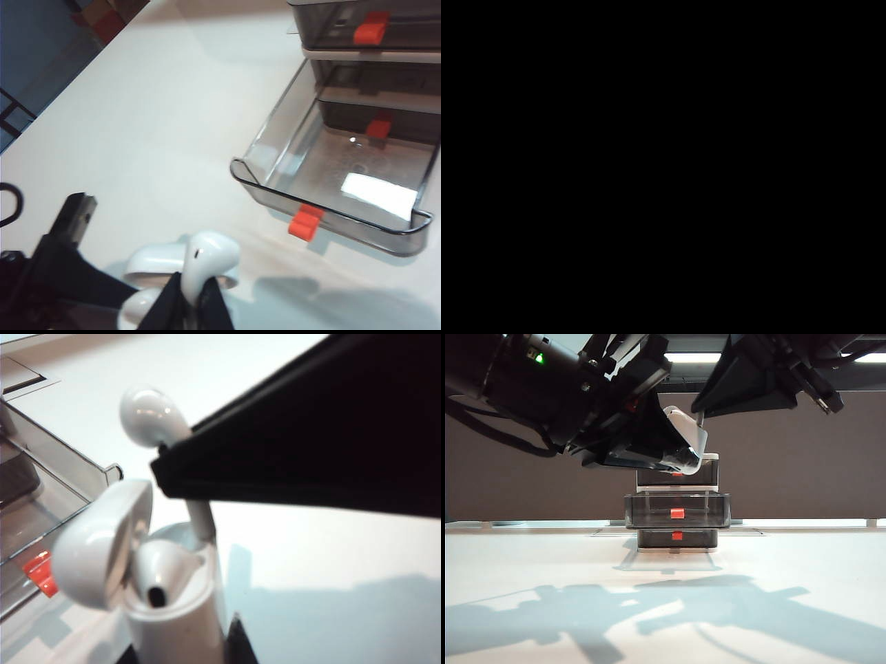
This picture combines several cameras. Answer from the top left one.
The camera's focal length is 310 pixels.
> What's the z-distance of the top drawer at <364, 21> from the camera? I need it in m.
roughly 0.211 meters
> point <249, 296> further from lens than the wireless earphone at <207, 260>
yes
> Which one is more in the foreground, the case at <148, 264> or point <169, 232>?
the case at <148, 264>
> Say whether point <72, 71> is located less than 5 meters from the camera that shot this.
yes
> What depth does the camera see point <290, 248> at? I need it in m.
roughly 0.279 meters
